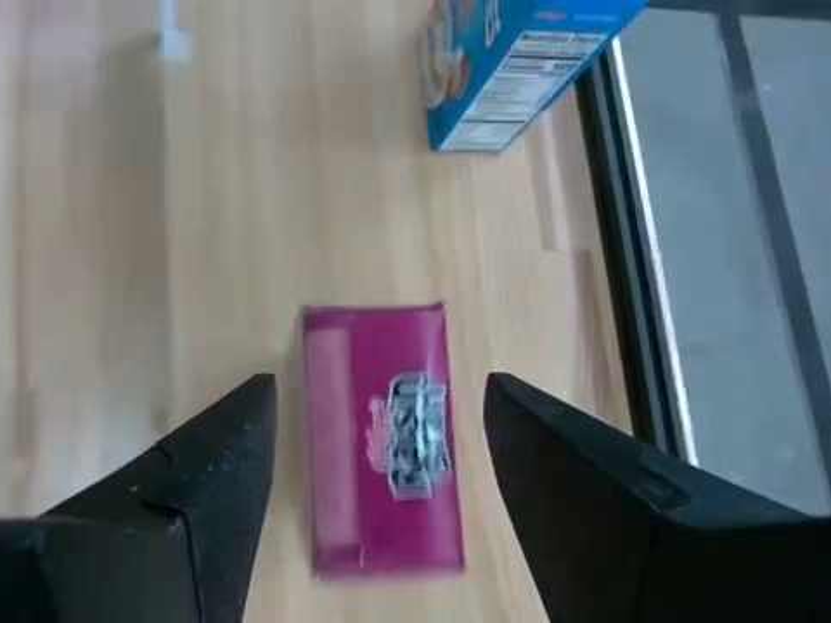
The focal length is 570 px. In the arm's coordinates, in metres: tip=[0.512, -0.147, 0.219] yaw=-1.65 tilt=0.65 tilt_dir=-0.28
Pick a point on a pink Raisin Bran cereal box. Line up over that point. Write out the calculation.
Pink Raisin Bran cereal box: pixel (376, 352)
Where the gripper would land: (355, 422)
Gap right in the image ≈ 0.005 m
Gap up in the image ≈ 0.019 m
Image right, in the arm's axes = (cos(yaw), sin(yaw)) = (cos(-1.65), sin(-1.65)) = (-0.079, -0.997)
Image up, in the arm's axes = (-sin(yaw), cos(yaw)) = (0.997, -0.079)
Move = gap right * image right + gap up * image up = 0.005 * (-0.079, -0.997) + 0.019 * (0.997, -0.079) = (0.019, -0.006) m
Goal = tip + move = (0.512, -0.147) + (0.019, -0.006) = (0.531, -0.153) m
Distance to move = sqrt(0.019^2 + (-0.006)^2) = 0.01992 m
Lined up to begin with (within 0.02 m)? 0.01992 < 0.02, so yes
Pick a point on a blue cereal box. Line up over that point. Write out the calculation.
Blue cereal box: pixel (508, 49)
Where the gripper would land: (355, 422)
Gap right in the image ≈ 0.065 m
Gap up in the image ≈ 0.147 m
Image right, in the arm's axes = (cos(yaw), sin(yaw)) = (cos(-1.65), sin(-1.65)) = (-0.079, -0.997)
Image up, in the arm's axes = (-sin(yaw), cos(yaw)) = (0.997, -0.079)
Move = gap right * image right + gap up * image up = 0.065 * (-0.079, -0.997) + 0.147 * (0.997, -0.079) = (0.141, -0.076) m
Goal = tip + move = (0.512, -0.147) + (0.141, -0.076) = (0.653, -0.223) m
Distance to move = sqrt(0.141^2 + (-0.076)^2) = 0.160 m
Lined up to begin with (within 0.02 m)? 0.160 >= 0.02, so no
